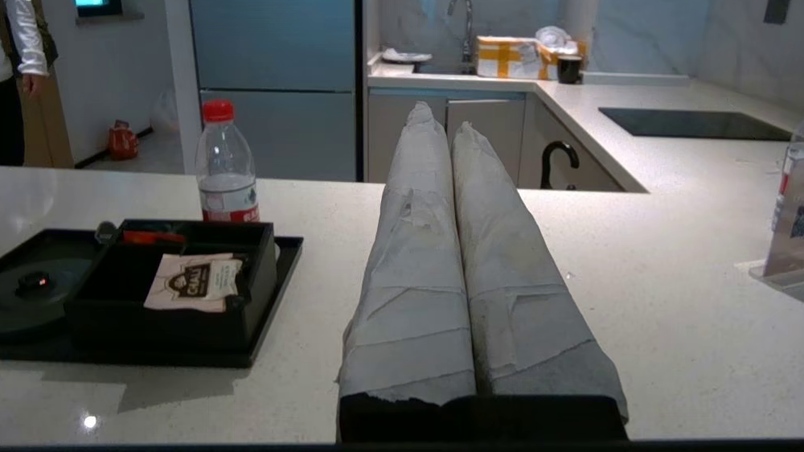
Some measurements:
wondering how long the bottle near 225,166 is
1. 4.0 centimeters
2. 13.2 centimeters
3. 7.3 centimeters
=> 2. 13.2 centimeters
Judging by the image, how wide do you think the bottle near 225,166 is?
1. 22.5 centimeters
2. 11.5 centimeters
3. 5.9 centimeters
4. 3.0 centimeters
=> 3. 5.9 centimeters
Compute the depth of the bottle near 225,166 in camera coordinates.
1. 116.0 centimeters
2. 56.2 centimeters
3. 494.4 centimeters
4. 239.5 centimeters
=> 2. 56.2 centimeters
